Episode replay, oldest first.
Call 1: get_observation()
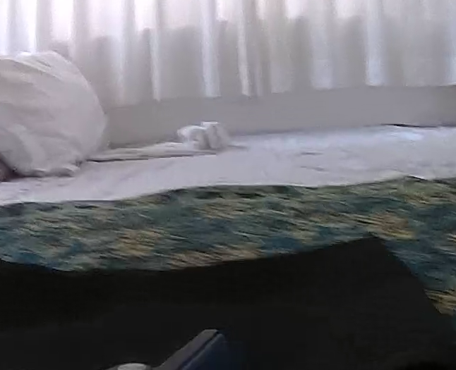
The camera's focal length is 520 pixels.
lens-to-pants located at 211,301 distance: 26cm.
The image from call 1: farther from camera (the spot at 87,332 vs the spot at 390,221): The spot at 390,221.
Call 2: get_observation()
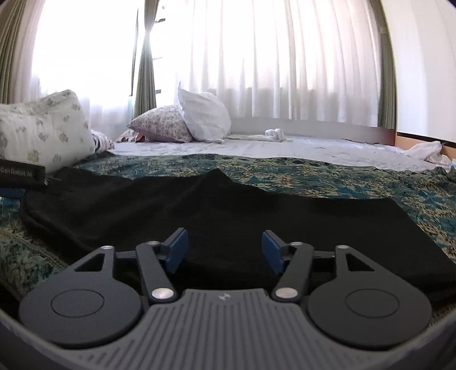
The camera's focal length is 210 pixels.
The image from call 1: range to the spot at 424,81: 178cm.
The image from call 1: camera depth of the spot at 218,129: 148cm.
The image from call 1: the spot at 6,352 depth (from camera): 22cm.
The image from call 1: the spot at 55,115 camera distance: 126cm.
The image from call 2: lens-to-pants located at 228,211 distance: 27cm.
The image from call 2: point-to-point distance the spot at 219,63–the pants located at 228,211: 174cm.
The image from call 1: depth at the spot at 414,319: 21cm.
